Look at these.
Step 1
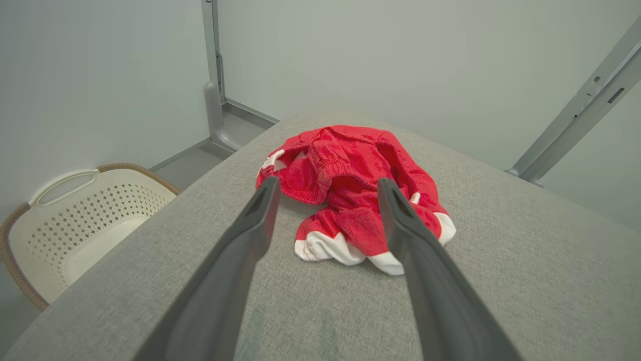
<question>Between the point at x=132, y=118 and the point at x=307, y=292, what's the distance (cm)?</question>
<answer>53 centimeters.</answer>
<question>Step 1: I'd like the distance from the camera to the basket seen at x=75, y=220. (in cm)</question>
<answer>47 centimeters.</answer>
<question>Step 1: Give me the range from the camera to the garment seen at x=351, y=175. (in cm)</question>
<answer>20 centimeters.</answer>
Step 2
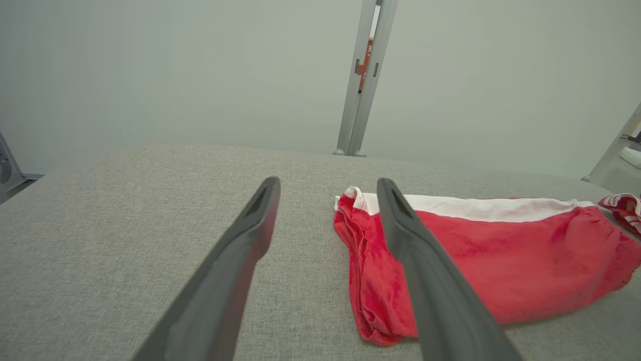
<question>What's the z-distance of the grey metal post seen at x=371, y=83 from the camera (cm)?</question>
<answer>67 centimeters.</answer>
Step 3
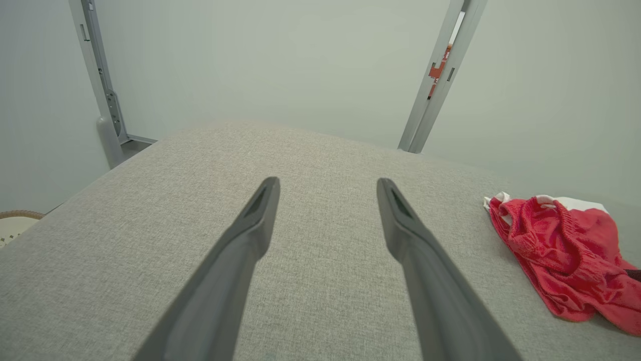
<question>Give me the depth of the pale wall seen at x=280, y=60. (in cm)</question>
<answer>69 centimeters.</answer>
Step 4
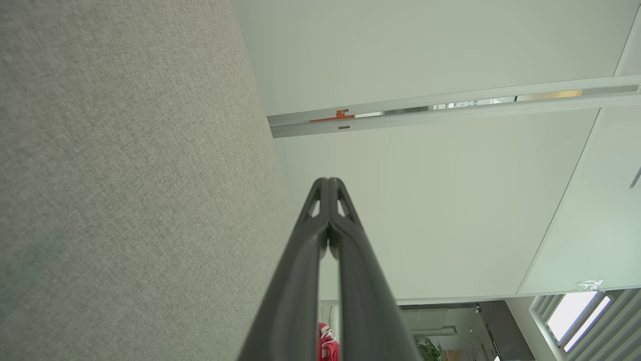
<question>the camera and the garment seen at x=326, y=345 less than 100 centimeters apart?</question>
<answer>Yes.</answer>
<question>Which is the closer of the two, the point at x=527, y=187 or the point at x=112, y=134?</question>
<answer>The point at x=112, y=134.</answer>
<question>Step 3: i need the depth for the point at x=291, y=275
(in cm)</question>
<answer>21 centimeters.</answer>
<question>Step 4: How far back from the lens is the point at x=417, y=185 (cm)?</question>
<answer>85 centimeters.</answer>
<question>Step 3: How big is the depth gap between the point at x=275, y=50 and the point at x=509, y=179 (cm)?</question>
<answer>24 centimeters.</answer>
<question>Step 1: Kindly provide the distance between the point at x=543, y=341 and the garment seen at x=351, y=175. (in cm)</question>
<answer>20 centimeters.</answer>
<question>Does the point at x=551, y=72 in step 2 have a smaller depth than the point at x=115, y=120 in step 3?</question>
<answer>Yes.</answer>
